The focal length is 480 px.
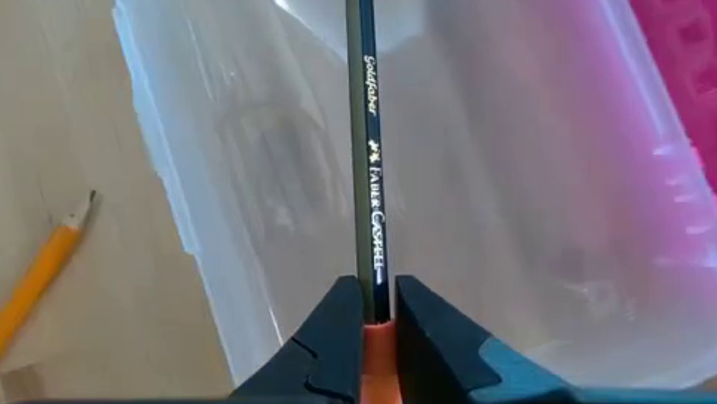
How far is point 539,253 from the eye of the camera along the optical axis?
6.49 inches

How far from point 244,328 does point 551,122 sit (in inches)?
4.98

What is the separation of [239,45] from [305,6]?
27 mm

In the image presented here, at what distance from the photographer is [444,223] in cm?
16.5

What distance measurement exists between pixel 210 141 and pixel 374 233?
0.297 ft

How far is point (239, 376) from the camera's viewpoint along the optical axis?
6.18 inches

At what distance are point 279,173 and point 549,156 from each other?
0.093m

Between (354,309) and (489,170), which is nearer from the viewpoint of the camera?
(354,309)

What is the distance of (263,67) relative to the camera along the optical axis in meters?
0.171

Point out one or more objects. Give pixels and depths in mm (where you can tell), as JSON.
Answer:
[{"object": "clear box", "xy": [487, 201]}, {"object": "dark pencil", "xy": [365, 124], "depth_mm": 108}]

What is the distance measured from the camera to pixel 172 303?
15.9 centimetres

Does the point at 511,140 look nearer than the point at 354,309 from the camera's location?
No

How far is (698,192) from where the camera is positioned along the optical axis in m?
0.169

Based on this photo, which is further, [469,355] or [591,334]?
[591,334]

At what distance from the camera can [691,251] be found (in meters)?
0.167

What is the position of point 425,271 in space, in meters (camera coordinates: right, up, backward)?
(0.022, -0.023, -0.163)

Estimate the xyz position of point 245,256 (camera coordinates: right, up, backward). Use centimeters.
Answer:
(-3.9, -1.9, -16.2)

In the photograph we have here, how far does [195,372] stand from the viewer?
0.514 feet
